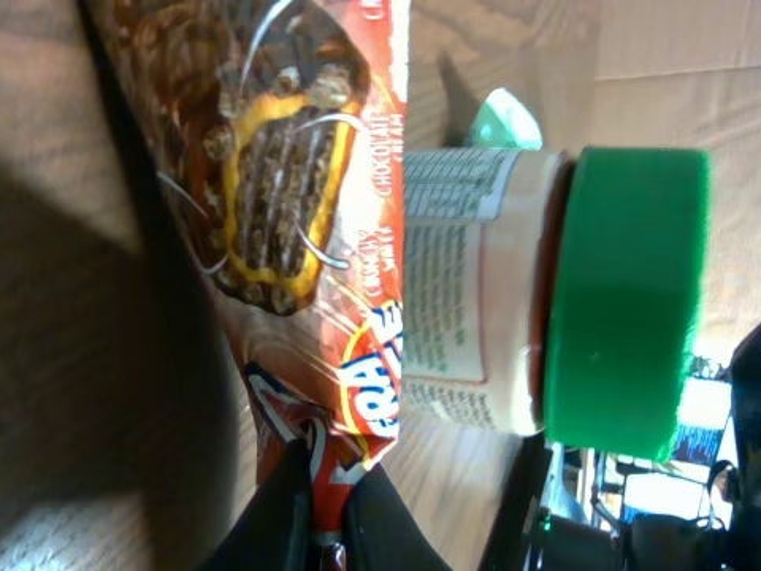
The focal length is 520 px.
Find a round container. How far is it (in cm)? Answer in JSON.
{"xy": [554, 240], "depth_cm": 9.4}
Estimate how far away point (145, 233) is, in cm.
9.4
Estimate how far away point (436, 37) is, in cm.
20.3
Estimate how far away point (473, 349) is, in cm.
10.0
